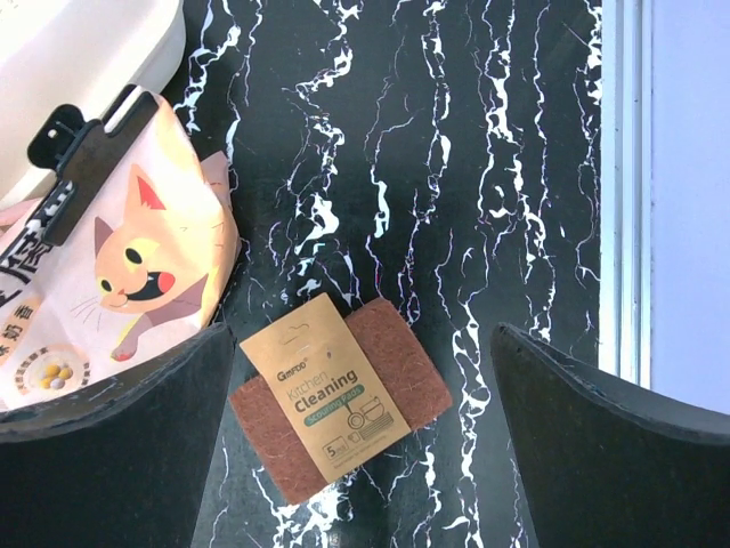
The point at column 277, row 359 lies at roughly 34 cm from the camera.
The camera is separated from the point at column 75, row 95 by 32 cm.
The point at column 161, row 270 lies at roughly 31 cm from the camera.
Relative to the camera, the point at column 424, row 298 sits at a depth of 41 cm.
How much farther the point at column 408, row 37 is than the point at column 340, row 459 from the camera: 8 cm.
